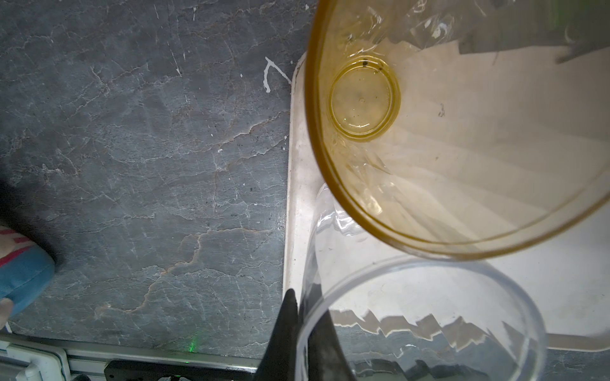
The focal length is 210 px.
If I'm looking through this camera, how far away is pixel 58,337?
Estimated at 28.3 cm.
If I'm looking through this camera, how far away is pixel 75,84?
Estimated at 18.6 cm.
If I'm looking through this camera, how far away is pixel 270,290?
Estimated at 24.7 cm.
